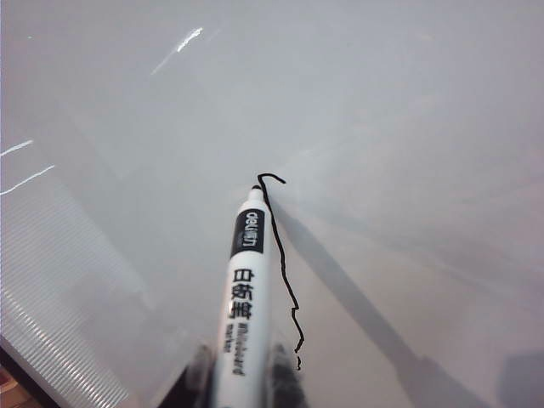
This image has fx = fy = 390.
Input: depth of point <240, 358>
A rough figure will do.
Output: approx. 9 cm
